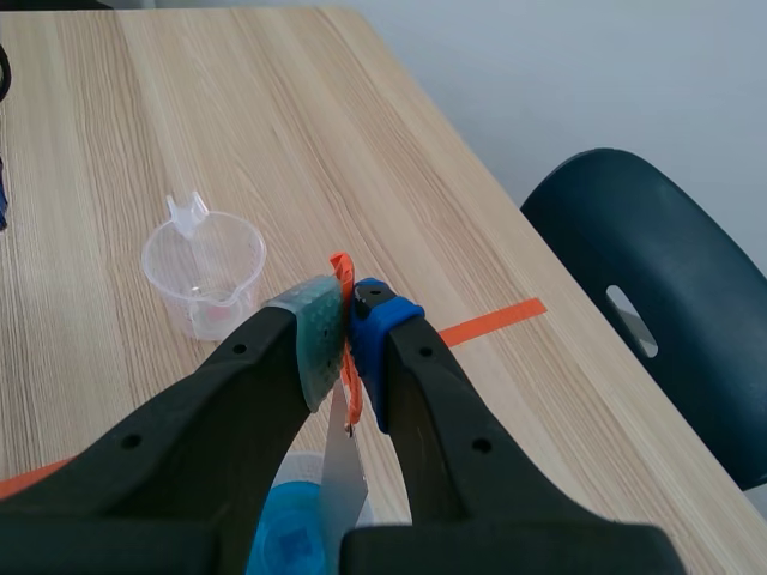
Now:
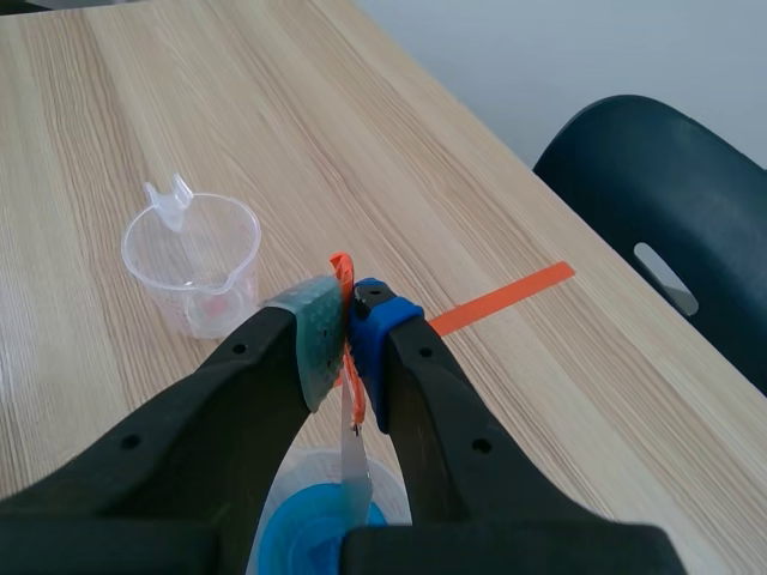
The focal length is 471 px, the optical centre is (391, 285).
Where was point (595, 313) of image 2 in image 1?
[560, 349]
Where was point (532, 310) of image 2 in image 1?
[502, 341]
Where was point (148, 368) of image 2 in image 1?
[153, 364]
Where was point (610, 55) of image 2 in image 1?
[609, 101]
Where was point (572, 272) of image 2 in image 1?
[543, 309]
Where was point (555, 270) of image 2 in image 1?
[528, 305]
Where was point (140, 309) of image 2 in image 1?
[150, 309]
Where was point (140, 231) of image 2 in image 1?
[158, 244]
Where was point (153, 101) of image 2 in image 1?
[176, 110]
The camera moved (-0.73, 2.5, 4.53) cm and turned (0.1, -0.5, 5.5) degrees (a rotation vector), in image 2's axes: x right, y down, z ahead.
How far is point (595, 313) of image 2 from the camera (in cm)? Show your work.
In image 1: (560, 349)
Lens distortion: small
Corrected for the turn = (560, 349) rotated by (-0.1, 0.5, -5.5) degrees = (570, 333)
Parallax in x = 570 - 595 = -25 px
Pixels from centre = 570 - 391 = 179 px
Depth = (focal length * move right - pixels from centre * move ahead) / parallax = (471 * (-0.73) - 179 * 4.53) / (-25) = (-343.83 - 810.87) / (-25) = -1154.7 / (-25) = 46.2 cm
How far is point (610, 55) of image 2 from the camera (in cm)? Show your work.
In image 1: (609, 101)
Lens distortion: small
Corrected for the turn = (609, 101) rotated by (-0.1, 0.5, -5.5) degrees = (595, 81)
Parallax in y = 81 - 55 = 26 px
Pixels from centre = 81 - 285 = -204 px
Depth = (focal length * move down - pixels from centre * move ahead) / parallax = (471 * 2.5 - (-204) * 4.53) / 26 = (1177.5 - (-924.12)) / 26 = 2101.62 / 26 = 80.8 cm
